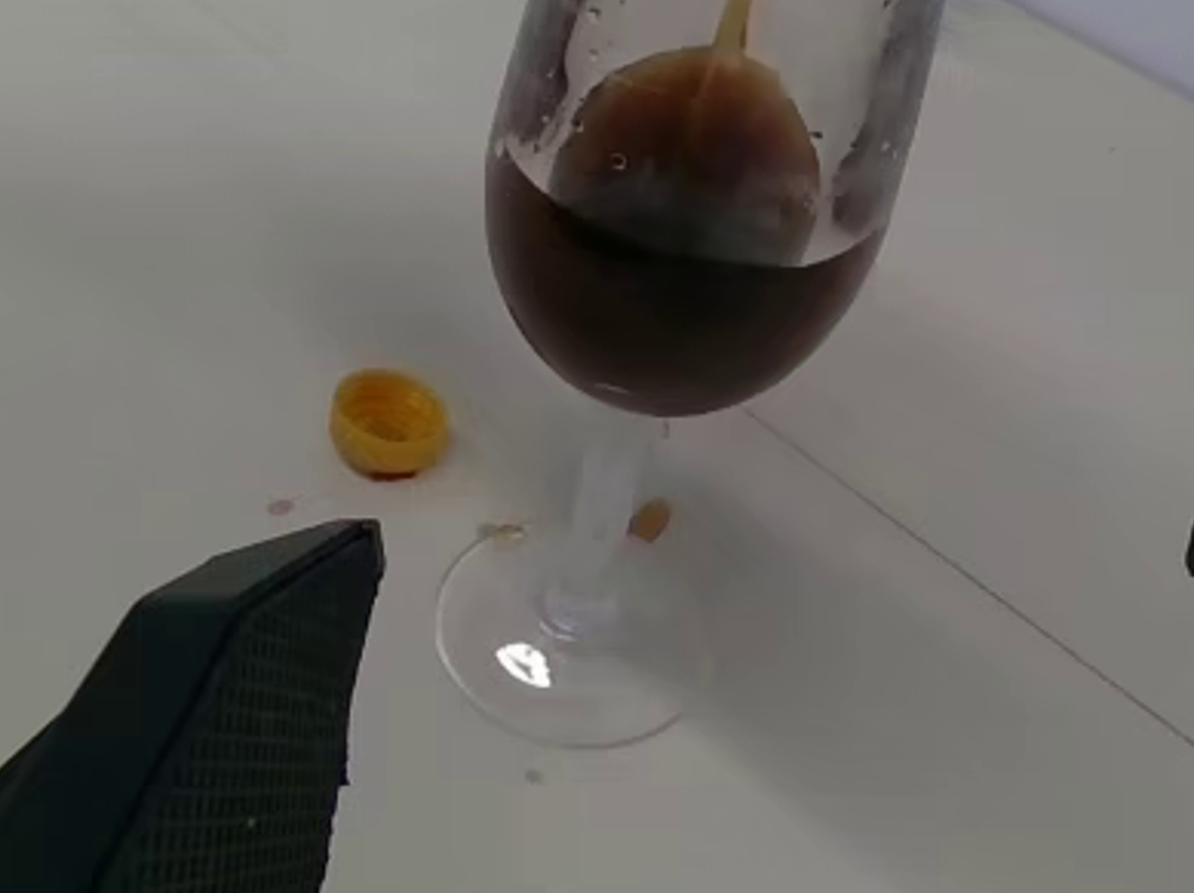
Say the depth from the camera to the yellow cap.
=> approx. 0.318 m
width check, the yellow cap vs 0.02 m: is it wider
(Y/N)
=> Y
